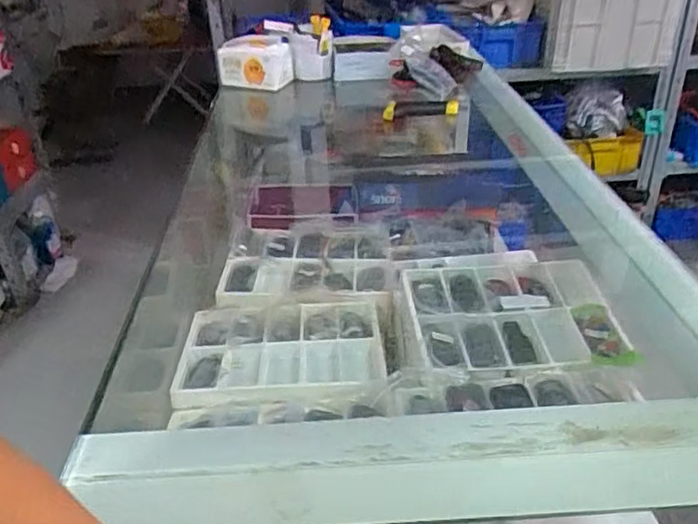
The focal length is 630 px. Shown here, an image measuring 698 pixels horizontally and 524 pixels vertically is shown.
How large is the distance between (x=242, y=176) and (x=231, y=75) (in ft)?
1.801

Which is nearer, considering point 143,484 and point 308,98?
point 143,484

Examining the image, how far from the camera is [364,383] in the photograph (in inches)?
27.07

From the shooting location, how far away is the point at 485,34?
1.877m

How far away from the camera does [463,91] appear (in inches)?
45.77

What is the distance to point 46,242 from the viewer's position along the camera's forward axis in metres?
2.395

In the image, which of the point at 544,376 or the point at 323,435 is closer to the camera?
the point at 323,435

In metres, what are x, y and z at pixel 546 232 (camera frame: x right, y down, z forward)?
(0.703, -0.106, 2.231)

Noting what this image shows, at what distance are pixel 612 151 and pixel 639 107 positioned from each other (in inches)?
6.50

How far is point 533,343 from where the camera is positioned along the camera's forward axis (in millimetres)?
714

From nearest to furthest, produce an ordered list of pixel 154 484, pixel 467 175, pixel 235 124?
pixel 154 484
pixel 235 124
pixel 467 175

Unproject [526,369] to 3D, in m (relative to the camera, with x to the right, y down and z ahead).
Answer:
(0.194, 0.118, 0.684)

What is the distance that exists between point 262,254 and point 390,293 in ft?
0.666

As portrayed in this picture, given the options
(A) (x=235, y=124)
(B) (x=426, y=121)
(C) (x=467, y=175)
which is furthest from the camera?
(C) (x=467, y=175)

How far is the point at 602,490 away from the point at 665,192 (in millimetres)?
2190

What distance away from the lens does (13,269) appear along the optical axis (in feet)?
7.022

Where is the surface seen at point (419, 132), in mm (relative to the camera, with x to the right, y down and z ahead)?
(158, -289, 1397)

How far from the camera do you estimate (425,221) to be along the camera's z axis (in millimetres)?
1135

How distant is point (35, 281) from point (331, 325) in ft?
5.731

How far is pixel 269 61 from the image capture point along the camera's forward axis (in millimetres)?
1200

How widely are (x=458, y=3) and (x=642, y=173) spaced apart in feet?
2.893

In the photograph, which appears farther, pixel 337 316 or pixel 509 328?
pixel 337 316

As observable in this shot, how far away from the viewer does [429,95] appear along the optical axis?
1187 mm
